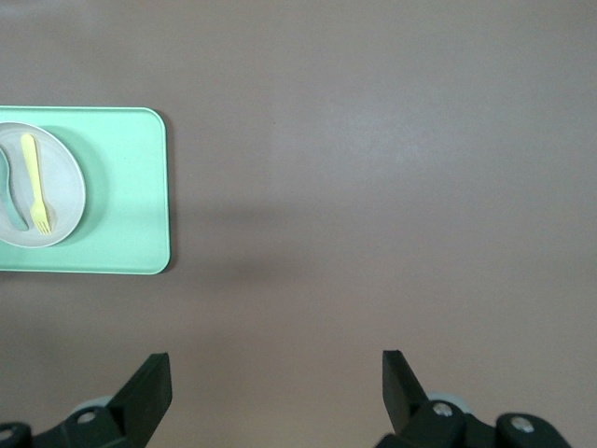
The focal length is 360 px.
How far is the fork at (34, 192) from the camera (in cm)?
55.9
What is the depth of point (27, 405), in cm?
64.9
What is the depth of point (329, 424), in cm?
63.1
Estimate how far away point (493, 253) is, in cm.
57.4
